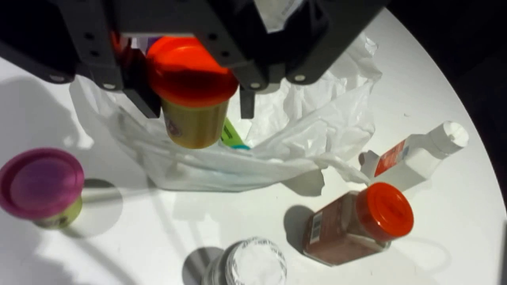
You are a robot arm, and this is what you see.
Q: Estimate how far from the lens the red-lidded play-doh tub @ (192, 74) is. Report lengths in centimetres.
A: 14.0
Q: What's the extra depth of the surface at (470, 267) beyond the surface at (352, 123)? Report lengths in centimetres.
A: 6.3
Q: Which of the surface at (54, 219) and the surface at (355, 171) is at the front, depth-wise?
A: surface at (54, 219)
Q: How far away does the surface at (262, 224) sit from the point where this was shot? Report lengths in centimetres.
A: 30.1
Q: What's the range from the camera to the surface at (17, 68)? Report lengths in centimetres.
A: 30.1
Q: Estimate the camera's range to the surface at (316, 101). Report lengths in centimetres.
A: 37.4
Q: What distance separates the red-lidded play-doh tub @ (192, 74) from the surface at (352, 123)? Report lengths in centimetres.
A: 21.3
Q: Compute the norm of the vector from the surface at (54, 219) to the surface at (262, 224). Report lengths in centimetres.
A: 18.2
